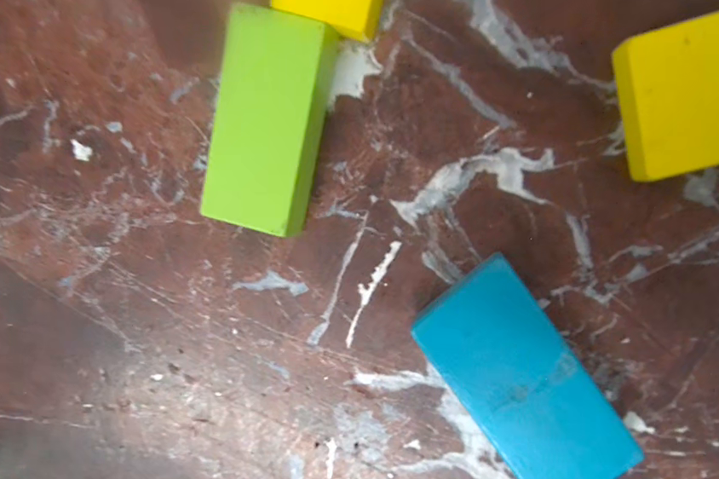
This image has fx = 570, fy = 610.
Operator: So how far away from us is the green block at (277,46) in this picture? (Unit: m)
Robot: 0.14 m
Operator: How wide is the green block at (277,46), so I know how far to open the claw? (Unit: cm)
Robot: 3 cm
